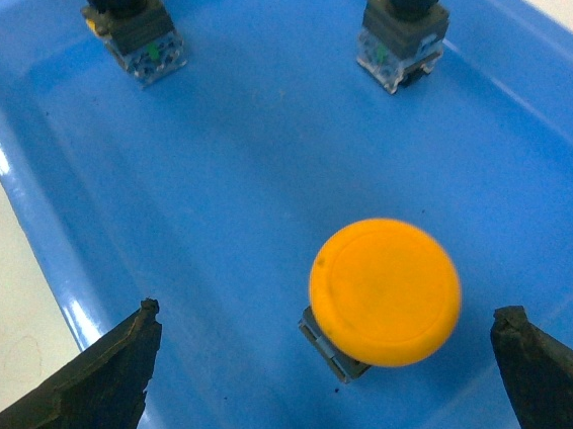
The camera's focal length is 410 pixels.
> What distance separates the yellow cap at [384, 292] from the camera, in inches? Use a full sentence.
The range from the camera to the yellow cap at [384, 292] is 3.9in.
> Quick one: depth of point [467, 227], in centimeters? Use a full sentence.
The z-distance from the camera to point [467, 227] is 18.4cm.
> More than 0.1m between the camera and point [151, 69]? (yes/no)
Yes.
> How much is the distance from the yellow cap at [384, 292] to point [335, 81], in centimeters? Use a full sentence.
The distance from the yellow cap at [384, 292] to point [335, 81] is 15.8cm.
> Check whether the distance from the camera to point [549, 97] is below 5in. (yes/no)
No.
